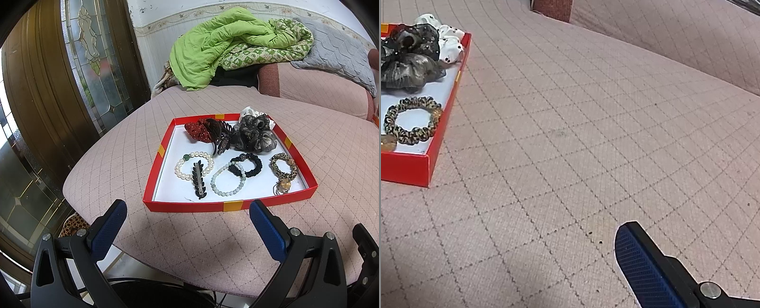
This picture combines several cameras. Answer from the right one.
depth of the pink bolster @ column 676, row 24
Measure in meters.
0.65
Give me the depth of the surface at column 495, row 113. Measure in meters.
0.32
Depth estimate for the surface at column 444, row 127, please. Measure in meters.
0.25
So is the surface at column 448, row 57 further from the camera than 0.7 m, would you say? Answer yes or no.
no
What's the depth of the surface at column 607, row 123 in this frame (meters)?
0.37
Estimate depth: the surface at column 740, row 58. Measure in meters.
0.66
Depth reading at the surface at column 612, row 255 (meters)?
0.22
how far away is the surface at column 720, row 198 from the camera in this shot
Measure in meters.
0.32
